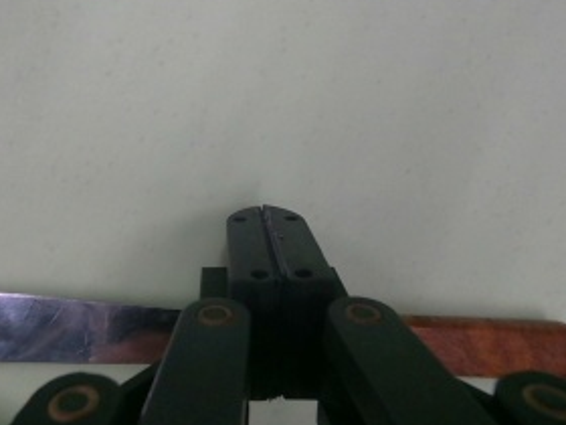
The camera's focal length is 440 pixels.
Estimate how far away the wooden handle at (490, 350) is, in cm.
12.6
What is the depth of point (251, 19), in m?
0.119
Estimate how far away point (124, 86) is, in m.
0.113
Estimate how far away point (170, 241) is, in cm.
11.7
